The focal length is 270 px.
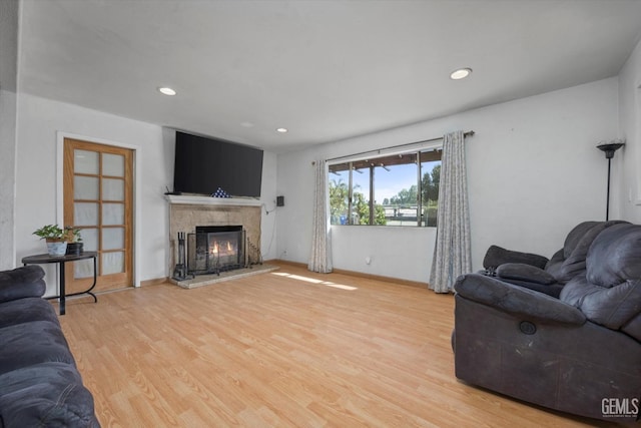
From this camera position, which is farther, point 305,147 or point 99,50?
point 305,147

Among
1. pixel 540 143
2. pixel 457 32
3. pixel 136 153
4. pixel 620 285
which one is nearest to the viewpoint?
pixel 620 285

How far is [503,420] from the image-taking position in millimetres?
1423

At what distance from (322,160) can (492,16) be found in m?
3.54

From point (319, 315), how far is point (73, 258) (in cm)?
280

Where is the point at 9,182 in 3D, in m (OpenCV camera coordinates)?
(-3.10, -0.31, 2.67)

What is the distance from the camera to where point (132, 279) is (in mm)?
4023

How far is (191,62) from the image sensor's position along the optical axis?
245cm

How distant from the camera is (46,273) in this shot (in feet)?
10.7

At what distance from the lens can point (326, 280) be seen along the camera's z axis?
458 centimetres

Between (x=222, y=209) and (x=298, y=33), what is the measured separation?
12.5 feet

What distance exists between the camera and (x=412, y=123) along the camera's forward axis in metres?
4.13

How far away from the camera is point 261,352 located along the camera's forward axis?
2129mm

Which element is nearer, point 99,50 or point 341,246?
point 99,50

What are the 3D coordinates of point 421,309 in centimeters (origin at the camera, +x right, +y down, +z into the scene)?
(117, 111, 312)

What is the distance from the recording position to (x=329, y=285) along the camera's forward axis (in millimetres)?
4250

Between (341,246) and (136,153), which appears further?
(341,246)

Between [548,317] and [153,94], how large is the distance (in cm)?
405

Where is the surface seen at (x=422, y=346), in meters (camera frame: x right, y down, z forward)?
(0.85, 1.10, 2.23)

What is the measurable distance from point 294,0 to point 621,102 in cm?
326

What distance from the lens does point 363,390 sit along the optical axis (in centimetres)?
168

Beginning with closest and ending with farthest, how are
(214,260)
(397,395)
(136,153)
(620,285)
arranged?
1. (620,285)
2. (397,395)
3. (136,153)
4. (214,260)

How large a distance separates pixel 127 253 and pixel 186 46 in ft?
10.5
